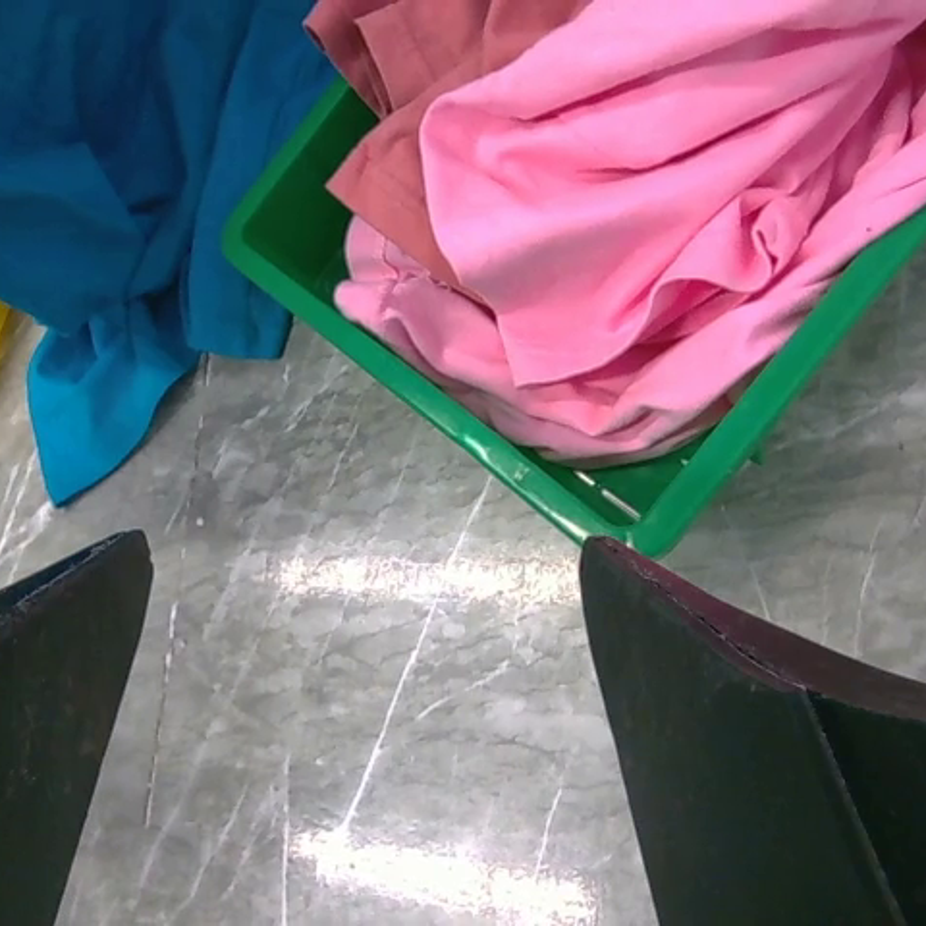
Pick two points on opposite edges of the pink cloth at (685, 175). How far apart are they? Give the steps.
Actual size ≈ 12.2 cm
Edges: (548, 35), (811, 304)
Size in the image = √((811 - 548)² + (304 - 35)²) = 376 px
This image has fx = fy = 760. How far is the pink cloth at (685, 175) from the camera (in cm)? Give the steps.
Distance = focal length × actual size / size in the image = 760 × 12.2 / 376 = 24.7 cm
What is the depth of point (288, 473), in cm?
37.7
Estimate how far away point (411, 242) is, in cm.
30.1
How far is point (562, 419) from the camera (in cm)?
29.1
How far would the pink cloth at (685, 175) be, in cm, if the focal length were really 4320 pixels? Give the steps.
Distance = focal length × actual size / size in the image = 4320 × 12.2 / 376 = 140.2 cm
